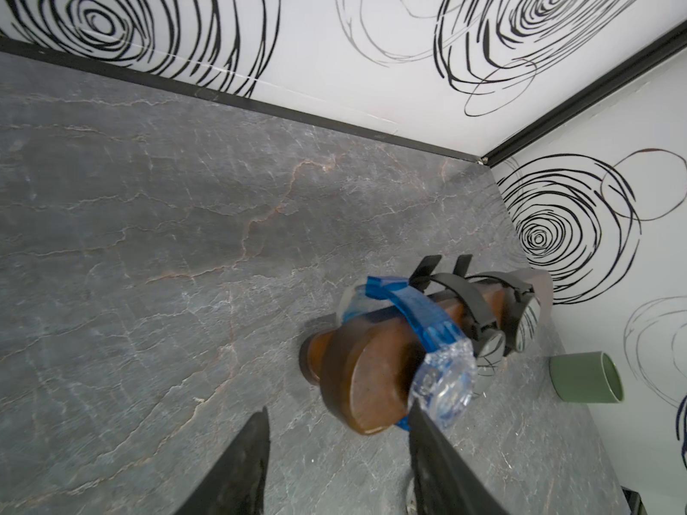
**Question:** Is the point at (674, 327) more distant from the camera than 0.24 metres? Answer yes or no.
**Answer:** yes

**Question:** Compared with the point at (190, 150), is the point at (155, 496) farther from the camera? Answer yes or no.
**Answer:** no

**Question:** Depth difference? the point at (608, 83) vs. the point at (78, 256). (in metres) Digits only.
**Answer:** 0.369

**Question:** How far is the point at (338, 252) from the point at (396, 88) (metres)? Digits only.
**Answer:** 0.260

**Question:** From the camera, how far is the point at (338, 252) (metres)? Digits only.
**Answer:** 0.337

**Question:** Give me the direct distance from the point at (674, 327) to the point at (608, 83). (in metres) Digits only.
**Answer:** 0.444

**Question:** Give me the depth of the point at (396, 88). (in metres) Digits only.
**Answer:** 0.430

